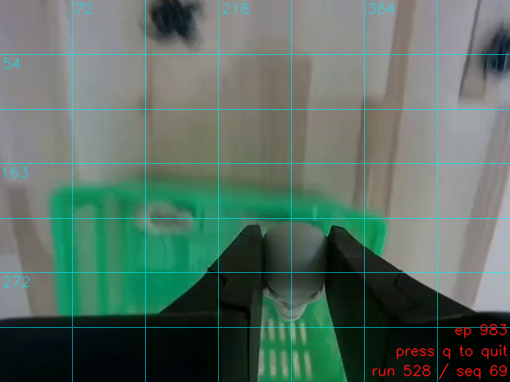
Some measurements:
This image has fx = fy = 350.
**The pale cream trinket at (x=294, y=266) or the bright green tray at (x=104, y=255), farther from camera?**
the bright green tray

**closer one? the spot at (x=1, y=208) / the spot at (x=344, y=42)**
the spot at (x=344, y=42)

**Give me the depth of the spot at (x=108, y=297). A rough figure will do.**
21 cm

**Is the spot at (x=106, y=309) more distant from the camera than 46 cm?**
no

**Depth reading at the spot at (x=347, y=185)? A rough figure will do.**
21 cm

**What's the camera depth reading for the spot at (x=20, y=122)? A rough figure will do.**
20 cm

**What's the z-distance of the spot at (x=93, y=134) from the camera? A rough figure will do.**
20 cm

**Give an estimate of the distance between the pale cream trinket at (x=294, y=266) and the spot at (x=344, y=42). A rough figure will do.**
14 cm

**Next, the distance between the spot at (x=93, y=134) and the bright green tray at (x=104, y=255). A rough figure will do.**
7 cm

